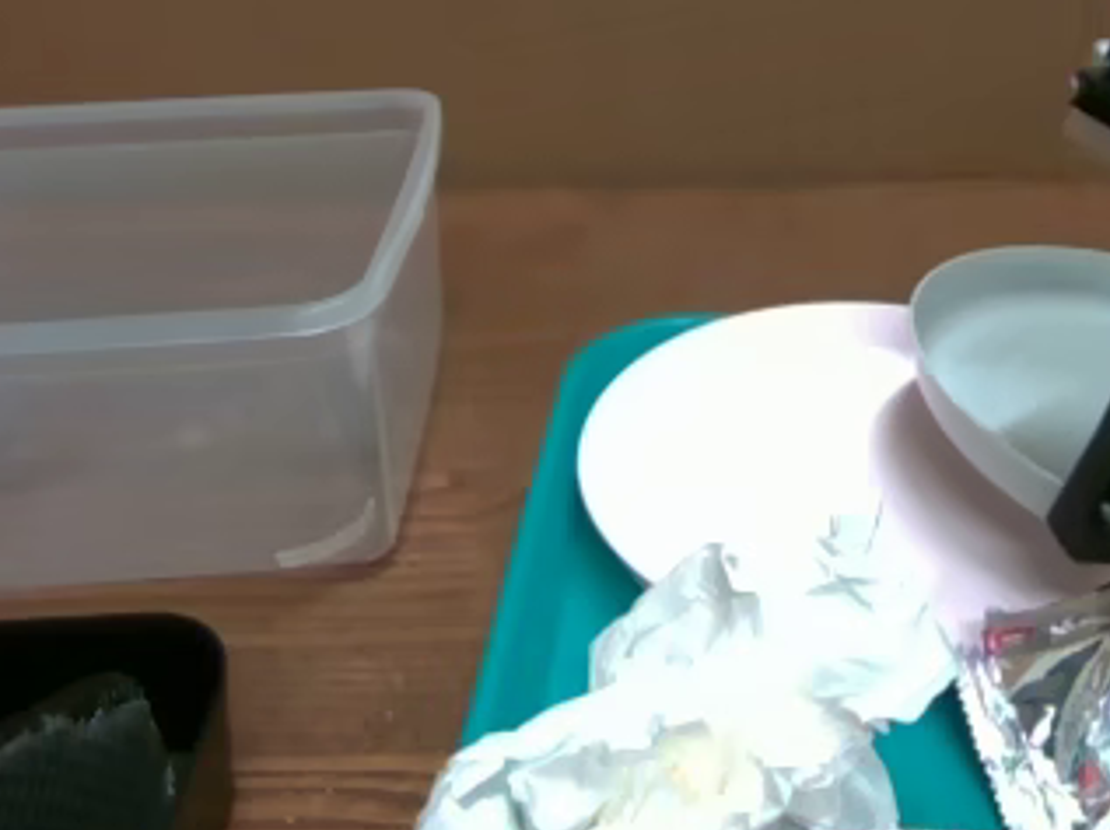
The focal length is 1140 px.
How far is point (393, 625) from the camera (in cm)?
34.1
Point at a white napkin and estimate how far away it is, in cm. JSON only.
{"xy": [695, 768], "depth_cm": 23.8}
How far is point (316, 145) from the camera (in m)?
0.446
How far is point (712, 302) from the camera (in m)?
0.511
